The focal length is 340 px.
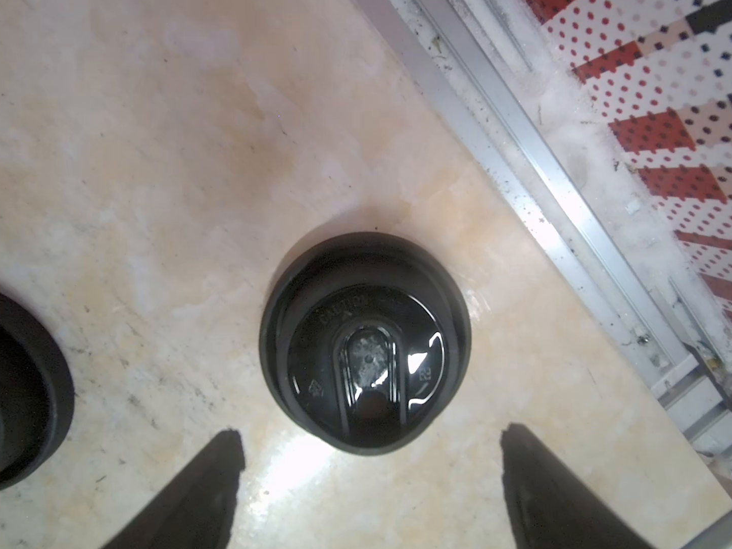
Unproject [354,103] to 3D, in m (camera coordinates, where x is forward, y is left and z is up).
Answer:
(0.130, 0.004, 0.062)

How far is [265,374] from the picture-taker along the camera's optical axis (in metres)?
0.144

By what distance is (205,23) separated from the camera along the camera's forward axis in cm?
12.0

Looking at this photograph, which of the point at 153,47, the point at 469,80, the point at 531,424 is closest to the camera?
the point at 153,47

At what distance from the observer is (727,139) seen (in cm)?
13.7

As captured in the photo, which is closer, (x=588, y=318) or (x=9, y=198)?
(x=9, y=198)

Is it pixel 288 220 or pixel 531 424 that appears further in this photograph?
pixel 531 424

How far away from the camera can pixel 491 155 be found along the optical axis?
14.4 cm

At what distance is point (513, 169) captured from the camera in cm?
14.9

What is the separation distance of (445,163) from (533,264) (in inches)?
2.30

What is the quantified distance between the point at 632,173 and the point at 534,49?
85 mm

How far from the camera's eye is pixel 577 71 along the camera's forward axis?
0.167 m

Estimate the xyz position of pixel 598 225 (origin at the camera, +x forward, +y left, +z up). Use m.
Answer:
(0.166, -0.115, 0.023)

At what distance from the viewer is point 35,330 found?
0.137 metres

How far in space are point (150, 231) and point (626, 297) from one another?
22.7cm

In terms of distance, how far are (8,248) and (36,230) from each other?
1.3 cm

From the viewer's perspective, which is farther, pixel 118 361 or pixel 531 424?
pixel 531 424

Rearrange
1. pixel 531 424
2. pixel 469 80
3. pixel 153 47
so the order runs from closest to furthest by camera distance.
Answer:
pixel 153 47, pixel 469 80, pixel 531 424

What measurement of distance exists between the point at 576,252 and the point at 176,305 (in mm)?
184

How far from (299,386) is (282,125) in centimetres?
9.6

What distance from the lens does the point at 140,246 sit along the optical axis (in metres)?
0.137

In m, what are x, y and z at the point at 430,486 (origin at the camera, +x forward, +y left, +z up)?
(0.175, -0.033, -0.100)

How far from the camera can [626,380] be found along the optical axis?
0.551 ft
